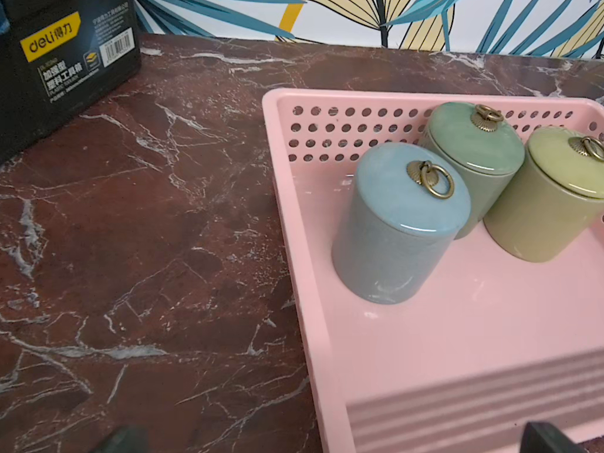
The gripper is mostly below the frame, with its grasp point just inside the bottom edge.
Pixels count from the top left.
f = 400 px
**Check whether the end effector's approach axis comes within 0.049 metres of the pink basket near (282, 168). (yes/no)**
Yes

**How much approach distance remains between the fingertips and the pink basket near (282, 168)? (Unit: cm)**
About 17.8 centimetres

